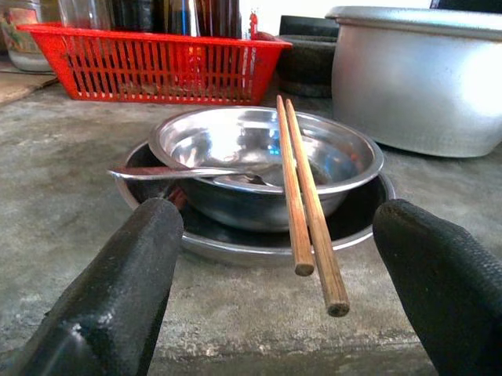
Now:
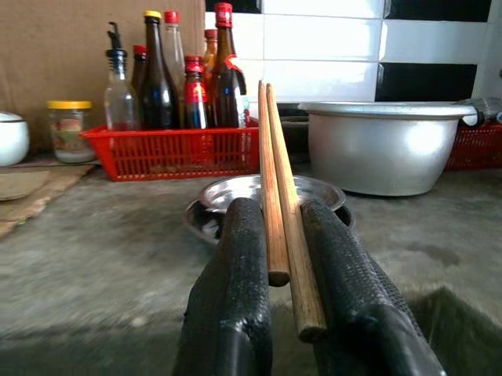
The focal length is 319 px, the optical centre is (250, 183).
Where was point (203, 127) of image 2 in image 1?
[193, 34]
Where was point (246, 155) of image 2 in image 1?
[248, 80]
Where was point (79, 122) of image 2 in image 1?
[35, 15]
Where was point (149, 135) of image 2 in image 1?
[117, 37]
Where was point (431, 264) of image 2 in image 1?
out of view
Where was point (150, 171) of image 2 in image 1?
[121, 89]
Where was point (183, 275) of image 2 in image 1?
hidden
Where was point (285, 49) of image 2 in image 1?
out of view
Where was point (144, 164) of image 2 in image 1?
[112, 79]
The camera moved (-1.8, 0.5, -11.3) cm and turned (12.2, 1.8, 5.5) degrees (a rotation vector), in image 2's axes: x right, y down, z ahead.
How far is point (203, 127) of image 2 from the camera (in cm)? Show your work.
In image 1: (193, 34)
Lens distortion: small
Corrected for the turn = (193, 34) rotated by (-12.2, -1.8, -5.5) degrees = (177, 116)
Parallax in x = 177 − 203 = -26 px
Pixels from centre = 177 − 250 = -73 px
Depth = (focal length × move right − pixels from centre × move ahead) / parallax = (319 × (-1.8) − (-73) × (-11.3)) / (-26) = (-574.2 − 824.9) / (-26) = -1399.1 / (-26) = 53.8 cm
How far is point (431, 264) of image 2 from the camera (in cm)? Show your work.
In image 1: out of view, so can't triangulate
Depth ≈ 26.7 cm
